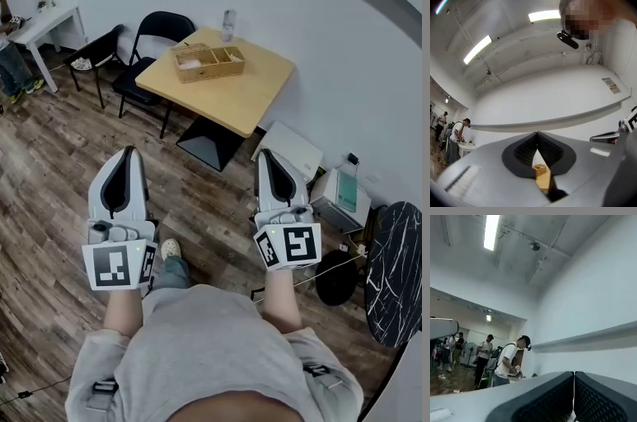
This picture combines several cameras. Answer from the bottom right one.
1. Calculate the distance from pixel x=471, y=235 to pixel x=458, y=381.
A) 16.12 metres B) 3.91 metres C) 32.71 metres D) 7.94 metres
B
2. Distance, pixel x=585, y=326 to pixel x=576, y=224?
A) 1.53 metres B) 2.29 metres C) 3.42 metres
A
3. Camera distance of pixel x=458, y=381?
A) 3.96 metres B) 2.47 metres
A
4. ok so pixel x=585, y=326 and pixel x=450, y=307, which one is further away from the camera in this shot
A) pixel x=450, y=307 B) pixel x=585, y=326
A
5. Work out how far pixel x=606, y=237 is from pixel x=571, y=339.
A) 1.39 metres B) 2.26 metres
A
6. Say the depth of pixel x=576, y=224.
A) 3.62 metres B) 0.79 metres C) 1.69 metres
C
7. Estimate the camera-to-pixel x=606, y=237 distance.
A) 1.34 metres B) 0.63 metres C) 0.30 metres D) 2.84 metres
A
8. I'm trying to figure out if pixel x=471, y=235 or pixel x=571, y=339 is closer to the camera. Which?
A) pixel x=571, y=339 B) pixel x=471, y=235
A
